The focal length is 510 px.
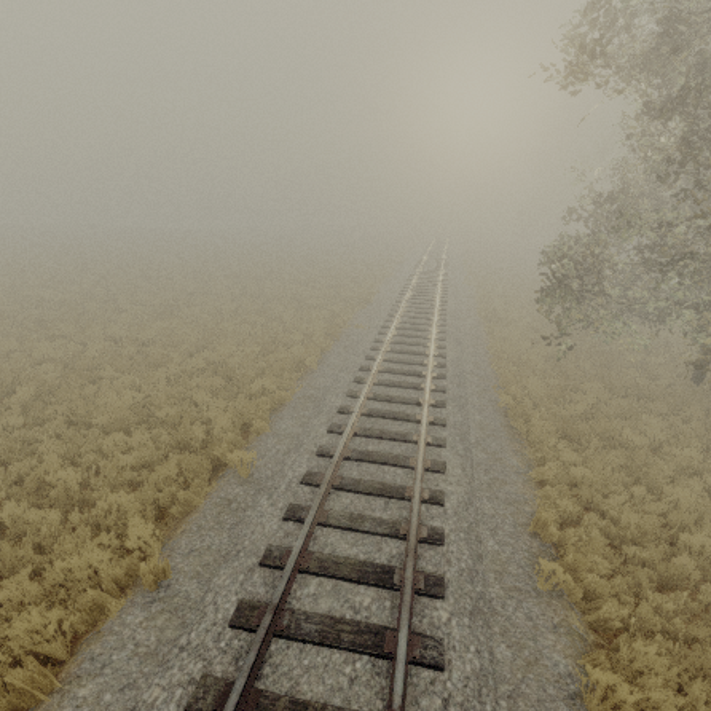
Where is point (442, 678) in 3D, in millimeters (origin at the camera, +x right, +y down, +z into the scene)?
(923, 3462, 5361)

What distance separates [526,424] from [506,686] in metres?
7.93

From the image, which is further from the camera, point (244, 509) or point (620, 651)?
point (244, 509)

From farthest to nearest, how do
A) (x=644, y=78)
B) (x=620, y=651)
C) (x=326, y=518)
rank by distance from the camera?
1. (x=644, y=78)
2. (x=326, y=518)
3. (x=620, y=651)

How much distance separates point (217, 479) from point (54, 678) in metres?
4.62

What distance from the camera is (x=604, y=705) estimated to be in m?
5.26

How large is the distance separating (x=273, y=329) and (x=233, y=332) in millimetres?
1919

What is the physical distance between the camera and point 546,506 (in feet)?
30.3

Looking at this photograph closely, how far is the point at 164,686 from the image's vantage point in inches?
199

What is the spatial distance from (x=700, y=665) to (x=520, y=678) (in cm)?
263

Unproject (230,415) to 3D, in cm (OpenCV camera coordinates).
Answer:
(-291, 140, 1161)

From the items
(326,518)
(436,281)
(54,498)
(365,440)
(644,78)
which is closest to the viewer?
(326,518)

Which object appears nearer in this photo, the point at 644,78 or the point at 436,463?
the point at 436,463

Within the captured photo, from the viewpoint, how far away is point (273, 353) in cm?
1720

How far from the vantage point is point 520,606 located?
262 inches

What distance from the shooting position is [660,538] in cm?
887

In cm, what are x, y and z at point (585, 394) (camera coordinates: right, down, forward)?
(676, 118, 1535)

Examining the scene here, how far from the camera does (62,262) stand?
3322cm

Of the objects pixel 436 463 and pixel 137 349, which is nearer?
pixel 436 463

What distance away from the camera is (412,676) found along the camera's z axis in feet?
17.6

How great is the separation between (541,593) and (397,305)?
18155 mm

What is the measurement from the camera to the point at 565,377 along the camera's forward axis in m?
15.7
